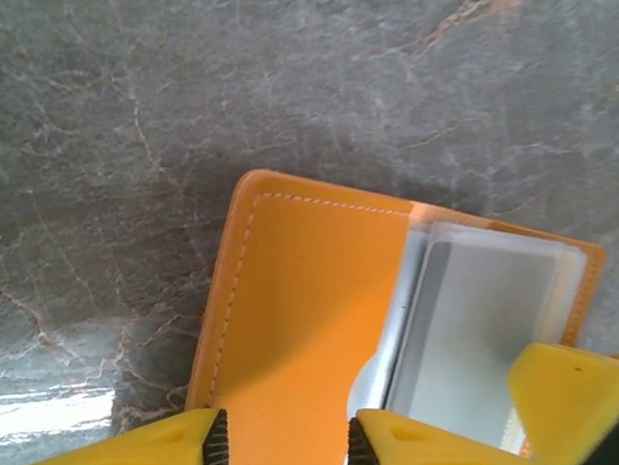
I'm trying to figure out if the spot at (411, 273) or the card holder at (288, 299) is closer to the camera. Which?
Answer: The card holder at (288, 299).
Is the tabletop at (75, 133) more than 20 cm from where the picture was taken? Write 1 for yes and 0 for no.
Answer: 0
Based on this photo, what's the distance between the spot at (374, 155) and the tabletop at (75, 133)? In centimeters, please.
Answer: Approx. 7.4 cm.
